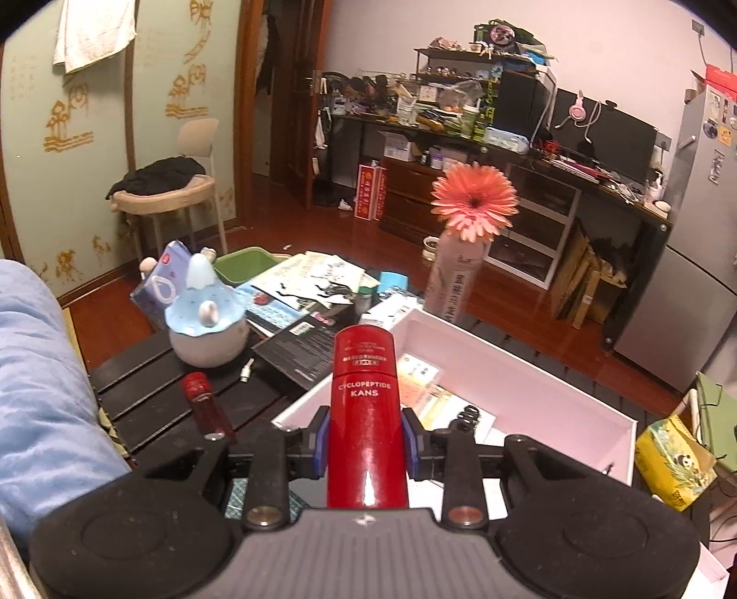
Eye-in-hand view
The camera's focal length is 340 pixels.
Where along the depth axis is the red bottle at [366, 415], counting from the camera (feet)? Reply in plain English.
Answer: 0.4 ft or so.
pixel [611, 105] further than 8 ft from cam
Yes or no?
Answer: no
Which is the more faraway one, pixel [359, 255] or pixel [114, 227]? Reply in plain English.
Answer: That's pixel [359, 255].
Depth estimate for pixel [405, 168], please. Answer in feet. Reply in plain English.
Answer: Close to 6.0 ft.
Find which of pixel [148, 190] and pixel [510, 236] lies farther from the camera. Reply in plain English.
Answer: The more distant is pixel [510, 236].
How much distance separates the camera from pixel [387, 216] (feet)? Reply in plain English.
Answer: It's roughly 6.8 ft from the lens.
